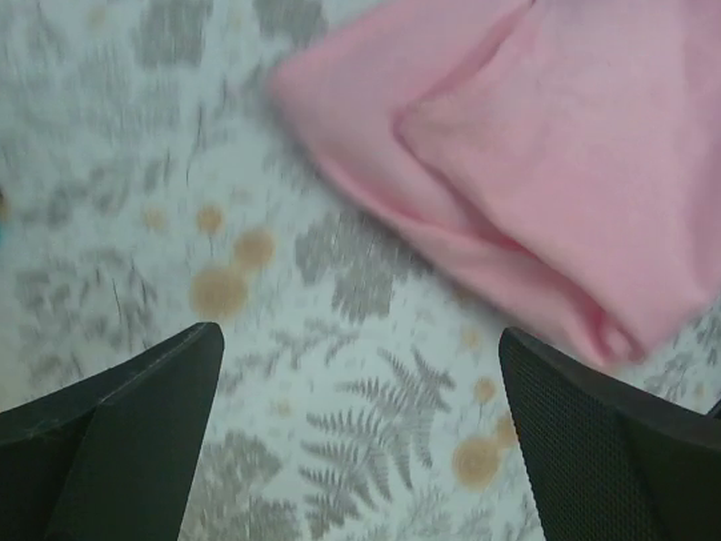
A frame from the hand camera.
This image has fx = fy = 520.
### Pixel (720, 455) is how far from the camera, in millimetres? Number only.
59

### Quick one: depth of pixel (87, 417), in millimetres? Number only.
82

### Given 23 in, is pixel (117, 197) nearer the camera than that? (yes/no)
Yes

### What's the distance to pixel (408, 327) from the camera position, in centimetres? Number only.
39.6

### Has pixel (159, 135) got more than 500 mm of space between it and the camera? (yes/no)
No

